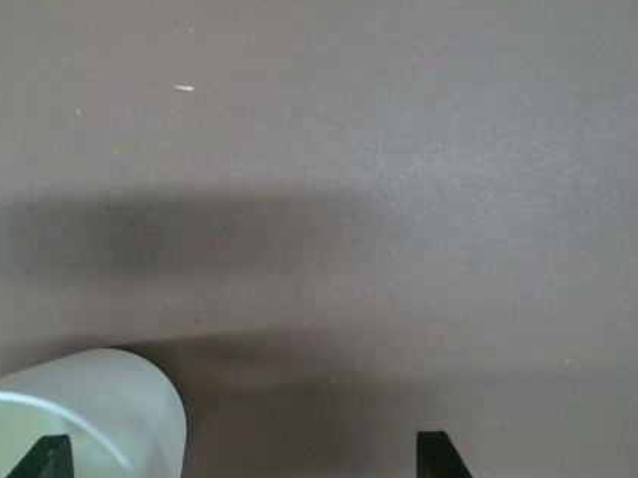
In camera coordinates, point (448, 291) has a depth of 21 cm.
From the lens, point (205, 229) is about 20 cm away.
The range from the camera to point (269, 403) is 21 cm.
The estimated distance from point (205, 229) to point (362, 15) is 9 cm.
The distance between the camera and point (223, 208) comes out to 20 cm.
From point (269, 403) to point (368, 92) it is 11 cm.
The distance between the lens and point (362, 15) is 20 cm.
